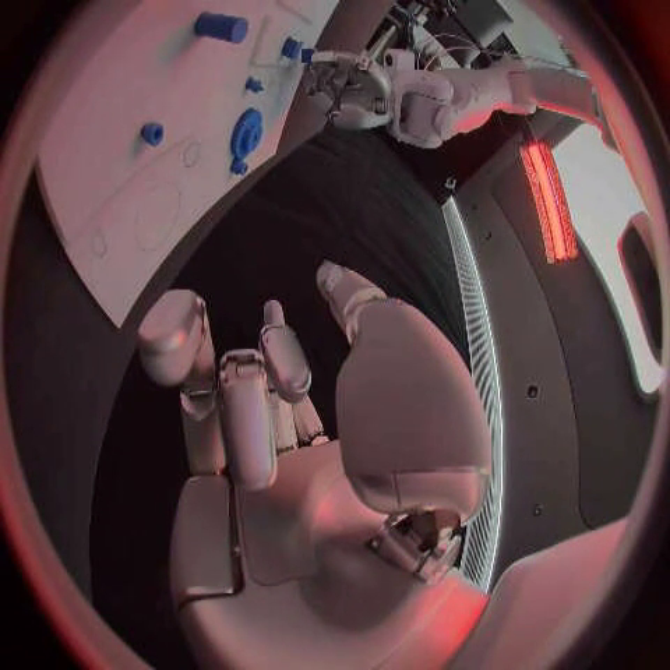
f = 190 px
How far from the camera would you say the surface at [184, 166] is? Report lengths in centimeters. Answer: 12.8
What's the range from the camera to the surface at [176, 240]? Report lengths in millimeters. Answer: 178
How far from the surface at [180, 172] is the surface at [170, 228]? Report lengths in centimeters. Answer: 5.4
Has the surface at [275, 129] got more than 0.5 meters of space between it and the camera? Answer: No.
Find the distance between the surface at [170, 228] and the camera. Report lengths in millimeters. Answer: 156
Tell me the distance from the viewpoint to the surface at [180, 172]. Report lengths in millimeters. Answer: 126
